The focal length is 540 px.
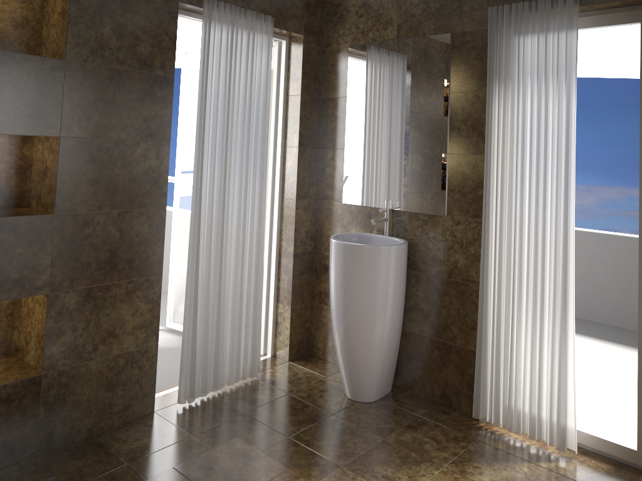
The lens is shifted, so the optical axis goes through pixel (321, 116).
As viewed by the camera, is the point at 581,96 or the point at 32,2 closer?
the point at 32,2

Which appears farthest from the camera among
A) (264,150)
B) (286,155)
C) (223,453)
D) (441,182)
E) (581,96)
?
(581,96)

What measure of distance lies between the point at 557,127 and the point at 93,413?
8.77 ft

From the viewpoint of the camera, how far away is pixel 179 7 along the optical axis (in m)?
3.12

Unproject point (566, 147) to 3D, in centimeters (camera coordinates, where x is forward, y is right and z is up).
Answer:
(269, 122, -16)

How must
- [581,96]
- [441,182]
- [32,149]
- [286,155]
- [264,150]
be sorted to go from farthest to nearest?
[581,96] > [286,155] > [264,150] > [441,182] > [32,149]

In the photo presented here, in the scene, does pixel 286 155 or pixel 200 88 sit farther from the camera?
pixel 286 155

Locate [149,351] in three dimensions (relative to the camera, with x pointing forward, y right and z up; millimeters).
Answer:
(2839, -898, -1233)

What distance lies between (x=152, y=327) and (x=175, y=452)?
61 cm

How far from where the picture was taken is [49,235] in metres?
2.47

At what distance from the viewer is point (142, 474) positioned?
7.61 feet

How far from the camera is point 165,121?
292cm

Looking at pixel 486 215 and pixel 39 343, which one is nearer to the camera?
pixel 39 343

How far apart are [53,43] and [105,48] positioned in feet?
0.77

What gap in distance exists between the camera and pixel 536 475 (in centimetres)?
244

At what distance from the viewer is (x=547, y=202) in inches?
109

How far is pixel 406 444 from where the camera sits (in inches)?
104

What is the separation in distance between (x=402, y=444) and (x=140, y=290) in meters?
1.51

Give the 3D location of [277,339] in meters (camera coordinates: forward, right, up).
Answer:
(3.69, -0.30, -1.52)

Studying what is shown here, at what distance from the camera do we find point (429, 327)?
3.16 meters

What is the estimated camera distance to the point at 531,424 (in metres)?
2.69

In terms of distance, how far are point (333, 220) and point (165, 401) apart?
1460mm

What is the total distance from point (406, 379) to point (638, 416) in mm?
1213
